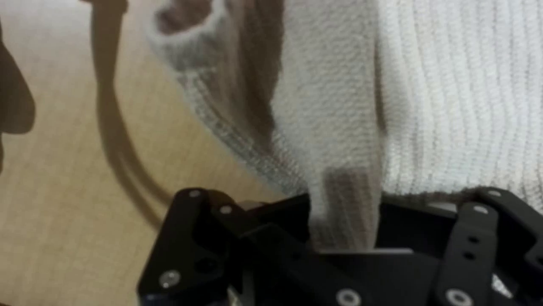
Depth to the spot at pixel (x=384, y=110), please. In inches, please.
about 5.3 in
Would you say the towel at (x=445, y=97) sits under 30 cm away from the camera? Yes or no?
yes
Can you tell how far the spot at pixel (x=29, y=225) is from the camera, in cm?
about 13.6 cm
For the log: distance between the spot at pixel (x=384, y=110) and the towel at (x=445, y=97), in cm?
about 2.5 cm
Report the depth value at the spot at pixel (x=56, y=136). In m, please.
about 0.130 m
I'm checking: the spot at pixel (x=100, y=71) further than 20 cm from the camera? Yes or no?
no
